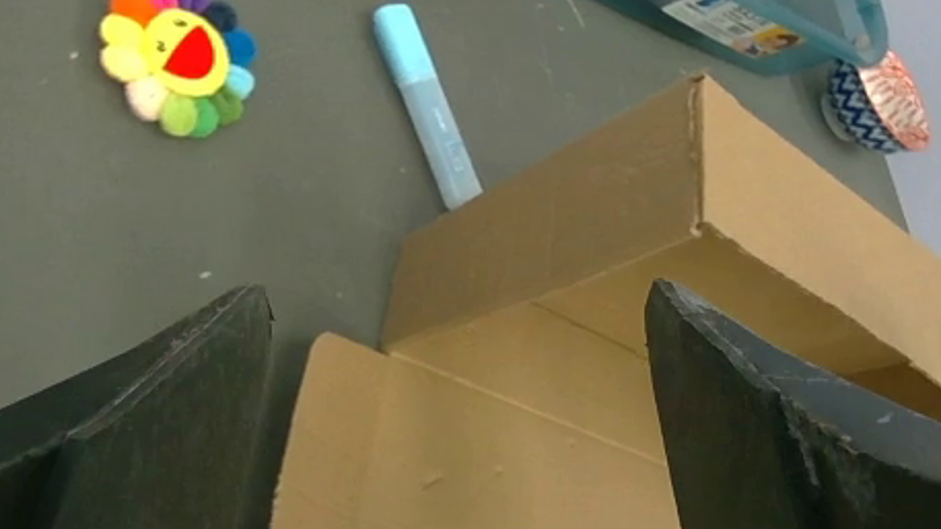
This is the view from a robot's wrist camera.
Prompt: If someone accidentally deleted half the image and the sunflower toy survived, which half went, left or right?
Response: Right

Prompt: Compared with the spot now at the image centre, does the sunflower toy slip out of the picture earlier or later when the camera turns left?
Response: Later

